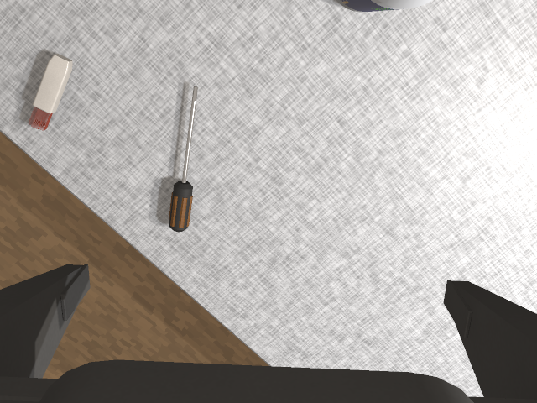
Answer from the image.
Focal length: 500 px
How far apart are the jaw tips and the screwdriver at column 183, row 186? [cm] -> 24.8 centimetres.
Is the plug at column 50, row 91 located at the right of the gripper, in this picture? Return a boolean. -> False
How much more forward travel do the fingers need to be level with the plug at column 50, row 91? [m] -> 0.231 metres.
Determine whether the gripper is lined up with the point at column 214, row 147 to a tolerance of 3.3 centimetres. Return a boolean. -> False
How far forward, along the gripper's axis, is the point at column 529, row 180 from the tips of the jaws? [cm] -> 26.4 centimetres.
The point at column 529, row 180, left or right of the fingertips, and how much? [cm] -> Right: 20.8 centimetres.
